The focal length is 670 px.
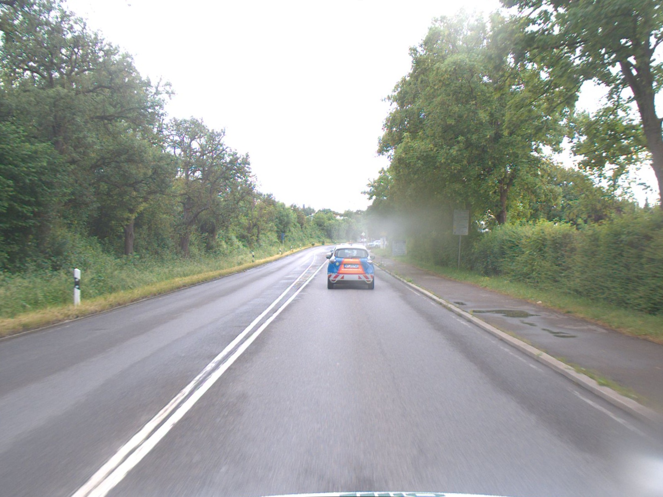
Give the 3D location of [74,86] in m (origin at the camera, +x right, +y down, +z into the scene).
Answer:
(-9.22, -5.55, 24.37)

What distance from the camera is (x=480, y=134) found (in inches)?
1133

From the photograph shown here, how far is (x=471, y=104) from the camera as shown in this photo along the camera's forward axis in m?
29.0

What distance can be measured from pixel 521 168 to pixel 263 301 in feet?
52.1

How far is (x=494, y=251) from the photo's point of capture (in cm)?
2799

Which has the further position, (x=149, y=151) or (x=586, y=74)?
(x=149, y=151)

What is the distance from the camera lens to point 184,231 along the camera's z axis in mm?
45195

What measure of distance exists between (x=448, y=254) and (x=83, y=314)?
27168mm

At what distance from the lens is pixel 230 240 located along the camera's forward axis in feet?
217

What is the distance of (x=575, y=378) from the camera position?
24.9 ft

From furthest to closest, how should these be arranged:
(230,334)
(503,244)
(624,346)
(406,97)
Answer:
1. (406,97)
2. (503,244)
3. (230,334)
4. (624,346)

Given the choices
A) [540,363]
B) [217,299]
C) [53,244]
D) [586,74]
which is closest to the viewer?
[540,363]

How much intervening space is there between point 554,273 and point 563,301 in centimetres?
441

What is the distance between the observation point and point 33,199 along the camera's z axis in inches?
837

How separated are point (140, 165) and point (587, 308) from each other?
23.7 meters

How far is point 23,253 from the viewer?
2223 cm

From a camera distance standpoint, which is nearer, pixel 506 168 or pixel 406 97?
pixel 506 168

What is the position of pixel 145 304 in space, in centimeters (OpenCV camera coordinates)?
(-496, 142, 1810)

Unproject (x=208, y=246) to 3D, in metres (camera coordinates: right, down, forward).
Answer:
(-9.98, -0.16, 54.79)

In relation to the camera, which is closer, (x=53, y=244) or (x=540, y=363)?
(x=540, y=363)

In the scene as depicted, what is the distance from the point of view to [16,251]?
855 inches

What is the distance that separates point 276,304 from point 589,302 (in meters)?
7.53

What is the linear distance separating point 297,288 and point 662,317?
1232 centimetres
